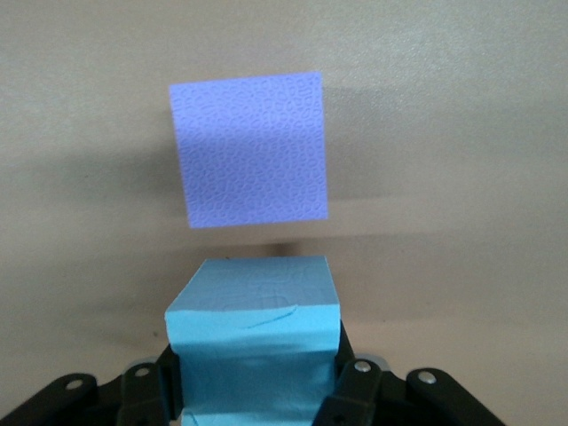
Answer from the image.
Tell me the distance from the camera to pixel [424, 145]. Use inches. Use a full sentence.
The camera is separated from pixel [424, 145] by 7.6 in.
Which is further off, pixel [446, 72] or pixel [290, 368]? Use a full sentence.
Looking at pixel [446, 72] and pixel [290, 368], the one further back is pixel [446, 72].
Using depth, how far is the purple block at [251, 150] from pixel [424, 145], in inches? Use a full sentence.
Measured in 3D, the distance from the purple block at [251, 150] to pixel [424, 145] is 4.3 in.
How big is the depth gap between pixel [120, 98] and the purple block at [251, 150], in inches? Use a full sentence.
From the viewpoint, pixel [120, 98] is farther than the purple block at [251, 150] by approximately 2.2 in.
